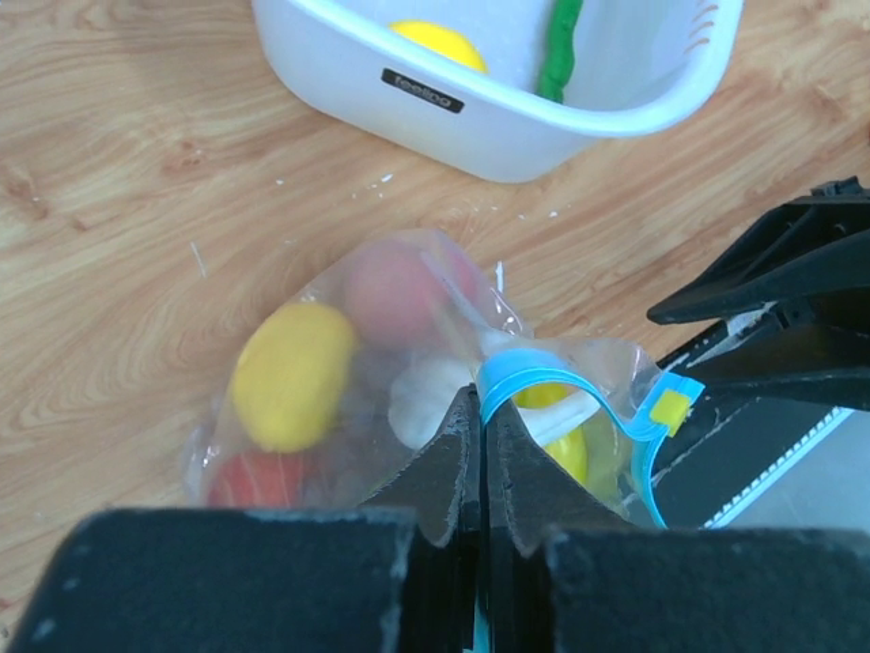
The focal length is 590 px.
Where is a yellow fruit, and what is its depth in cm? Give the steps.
Location: (290, 377)
Edge pixels: (239, 358), (342, 394)
Size in the image = √((342 − 239)² + (394 − 358)²) = 109 px
Physical size ≈ 5.5 cm
Depth = focal length × physical size / size in the image = 590 × 5.5 / 109 = 29.8 cm
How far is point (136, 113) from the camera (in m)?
0.355
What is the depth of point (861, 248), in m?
0.196
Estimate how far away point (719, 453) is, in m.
0.459
